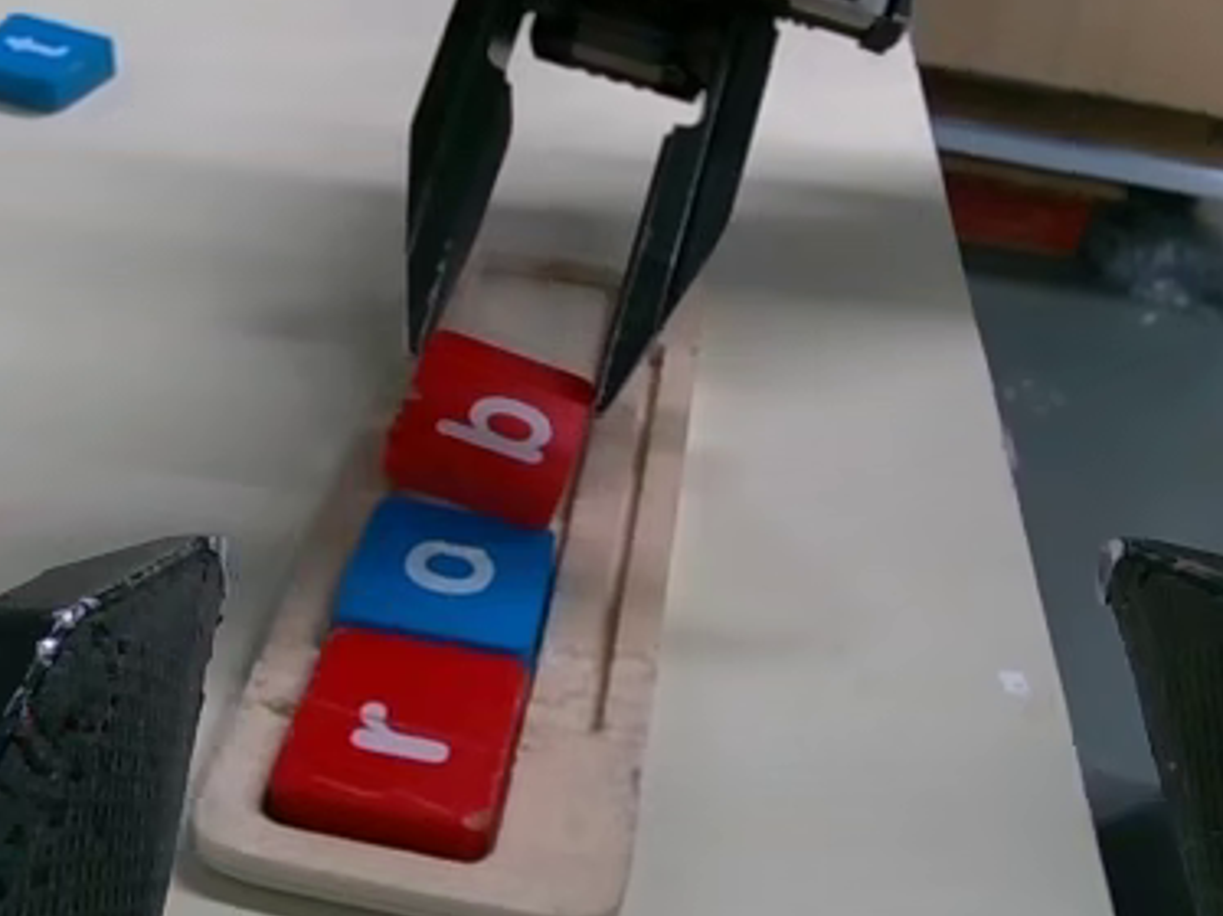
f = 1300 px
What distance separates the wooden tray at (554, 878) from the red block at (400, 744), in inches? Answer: The distance is about 1.1 in.
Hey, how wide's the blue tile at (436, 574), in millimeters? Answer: About 31 mm.
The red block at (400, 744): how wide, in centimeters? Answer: I'd estimate 3.1 cm.
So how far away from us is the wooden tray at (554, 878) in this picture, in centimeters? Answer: It's about 17.3 cm away.
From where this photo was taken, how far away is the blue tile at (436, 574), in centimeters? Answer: Looks like 20.8 cm.
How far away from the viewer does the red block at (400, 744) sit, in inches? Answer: The camera is 7.1 in from the red block at (400, 744).
